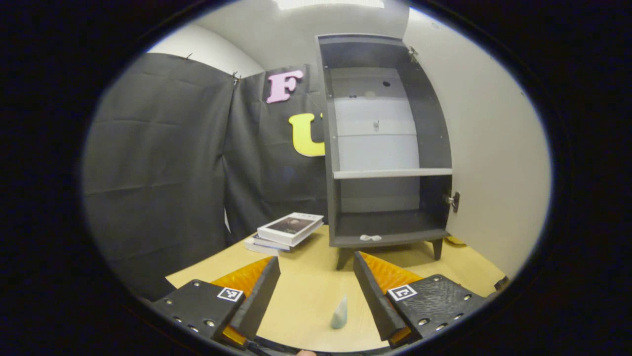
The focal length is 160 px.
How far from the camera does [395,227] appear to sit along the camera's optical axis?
1.524 feet

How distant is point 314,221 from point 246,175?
0.646 meters

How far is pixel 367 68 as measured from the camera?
0.635m

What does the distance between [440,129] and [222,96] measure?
4.847ft

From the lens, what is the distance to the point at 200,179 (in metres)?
0.841

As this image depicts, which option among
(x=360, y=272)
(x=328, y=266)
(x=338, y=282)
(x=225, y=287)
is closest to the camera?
(x=225, y=287)

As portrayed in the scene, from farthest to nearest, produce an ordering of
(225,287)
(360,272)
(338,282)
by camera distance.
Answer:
(338,282) → (360,272) → (225,287)

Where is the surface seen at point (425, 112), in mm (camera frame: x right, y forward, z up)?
(450, 467, 309)

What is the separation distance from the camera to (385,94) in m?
0.629

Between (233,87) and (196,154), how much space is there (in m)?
0.830

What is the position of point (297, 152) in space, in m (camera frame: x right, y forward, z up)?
(-0.109, 0.995, 0.202)

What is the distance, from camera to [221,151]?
1.032m

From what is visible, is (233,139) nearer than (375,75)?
No

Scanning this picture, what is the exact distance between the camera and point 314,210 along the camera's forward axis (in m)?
1.005

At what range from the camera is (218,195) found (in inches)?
38.05

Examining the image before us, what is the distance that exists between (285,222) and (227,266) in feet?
1.138

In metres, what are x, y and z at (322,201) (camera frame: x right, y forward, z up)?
(0.052, 0.984, -0.159)

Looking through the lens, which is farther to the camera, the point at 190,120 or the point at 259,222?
the point at 259,222

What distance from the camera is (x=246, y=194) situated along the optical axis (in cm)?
108.1

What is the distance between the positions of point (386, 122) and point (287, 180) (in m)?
0.707

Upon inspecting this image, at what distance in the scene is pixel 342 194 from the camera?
2.294 feet

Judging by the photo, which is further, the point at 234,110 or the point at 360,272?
the point at 234,110

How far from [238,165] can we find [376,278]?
1146 millimetres
